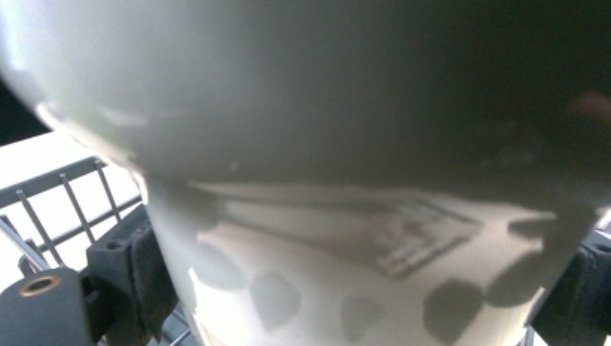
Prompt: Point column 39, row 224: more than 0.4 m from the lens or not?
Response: no

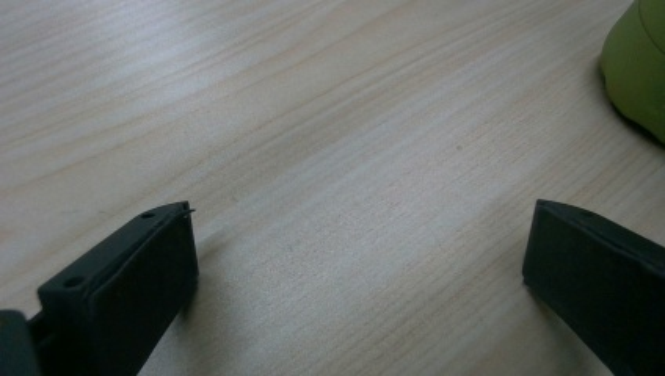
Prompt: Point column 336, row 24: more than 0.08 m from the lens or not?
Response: yes

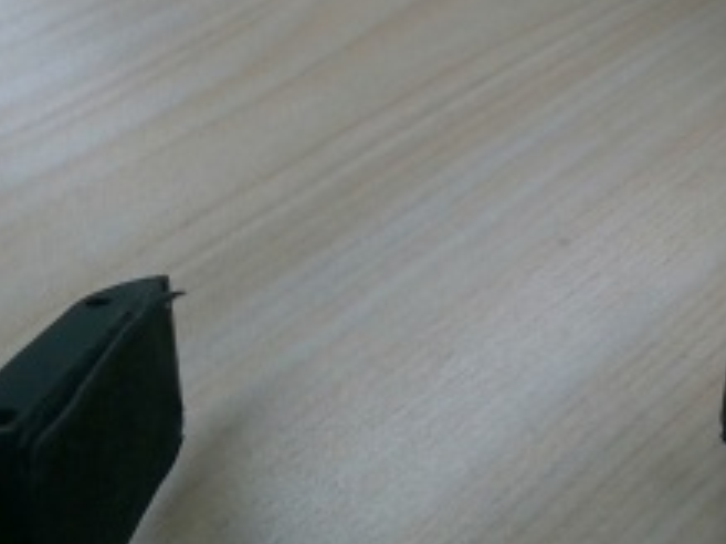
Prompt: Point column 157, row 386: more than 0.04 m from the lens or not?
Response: yes

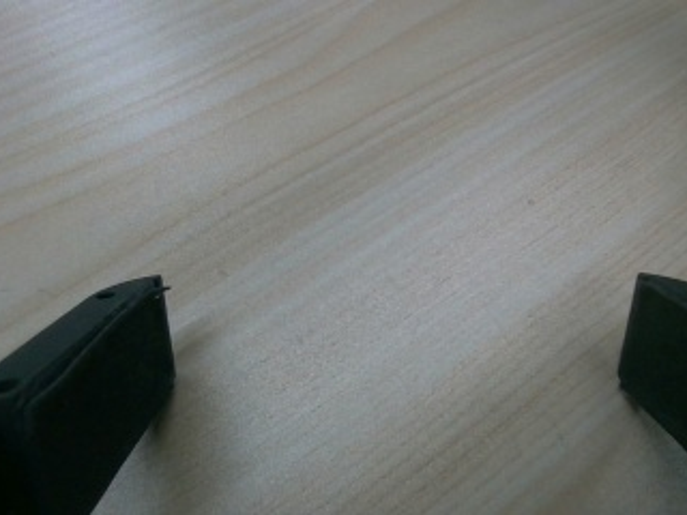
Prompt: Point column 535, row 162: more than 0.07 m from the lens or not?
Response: yes

